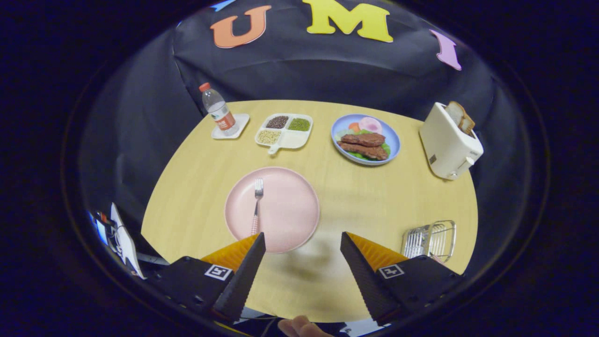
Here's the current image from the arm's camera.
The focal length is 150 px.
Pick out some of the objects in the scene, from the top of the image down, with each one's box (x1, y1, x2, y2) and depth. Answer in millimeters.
plastic water bottle: [199, 82, 239, 136], 332 mm
blue plate: [331, 114, 401, 166], 388 mm
white divided tray: [255, 114, 313, 155], 418 mm
grilled meat: [341, 133, 385, 147], 357 mm
grilled meat: [337, 141, 388, 160], 338 mm
pink plate: [225, 167, 320, 253], 306 mm
fork: [251, 178, 263, 235], 336 mm

